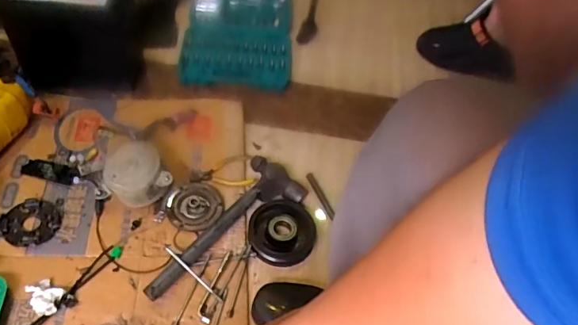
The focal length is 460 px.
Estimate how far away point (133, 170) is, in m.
0.759
